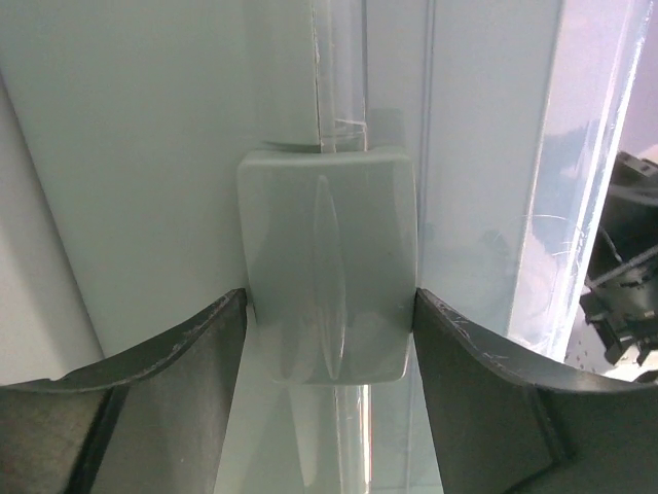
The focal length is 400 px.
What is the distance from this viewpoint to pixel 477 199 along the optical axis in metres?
0.141

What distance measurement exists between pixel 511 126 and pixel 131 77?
12.6 centimetres

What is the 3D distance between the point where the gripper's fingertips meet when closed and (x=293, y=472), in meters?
0.111

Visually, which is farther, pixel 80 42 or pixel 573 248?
pixel 573 248

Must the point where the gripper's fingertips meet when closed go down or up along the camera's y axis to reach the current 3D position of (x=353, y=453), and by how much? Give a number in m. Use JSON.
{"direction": "down", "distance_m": 0.082}

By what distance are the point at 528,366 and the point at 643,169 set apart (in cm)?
32.3

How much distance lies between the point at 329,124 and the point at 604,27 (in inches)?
3.61

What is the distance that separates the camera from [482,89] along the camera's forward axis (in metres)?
0.125

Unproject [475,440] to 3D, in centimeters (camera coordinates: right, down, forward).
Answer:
(3.0, 4.1, 8.3)

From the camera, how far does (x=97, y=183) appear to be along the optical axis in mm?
142

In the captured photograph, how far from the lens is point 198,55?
0.123 meters

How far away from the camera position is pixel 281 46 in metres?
0.118

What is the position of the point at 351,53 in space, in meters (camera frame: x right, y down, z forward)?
(0.005, -0.058, 0.119)

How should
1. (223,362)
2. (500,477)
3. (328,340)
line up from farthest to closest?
(328,340) → (223,362) → (500,477)

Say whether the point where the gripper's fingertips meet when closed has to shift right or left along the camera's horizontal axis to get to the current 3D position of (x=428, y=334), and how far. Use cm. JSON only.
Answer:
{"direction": "right", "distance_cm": 3.1}

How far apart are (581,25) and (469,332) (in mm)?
103

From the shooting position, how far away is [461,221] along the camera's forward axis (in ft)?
0.475

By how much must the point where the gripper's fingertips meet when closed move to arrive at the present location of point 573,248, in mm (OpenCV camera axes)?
(99, -17, 11)

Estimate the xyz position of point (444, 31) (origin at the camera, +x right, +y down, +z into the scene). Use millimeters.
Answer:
(33, -64, 118)

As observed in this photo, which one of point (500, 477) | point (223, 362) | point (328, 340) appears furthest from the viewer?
point (328, 340)

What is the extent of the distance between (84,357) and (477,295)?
167 mm

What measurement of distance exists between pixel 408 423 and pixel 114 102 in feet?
0.609

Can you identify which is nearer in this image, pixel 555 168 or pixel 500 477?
pixel 500 477

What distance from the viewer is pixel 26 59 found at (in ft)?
0.408

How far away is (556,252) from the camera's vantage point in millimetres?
159

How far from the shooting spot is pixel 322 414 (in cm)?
17.9
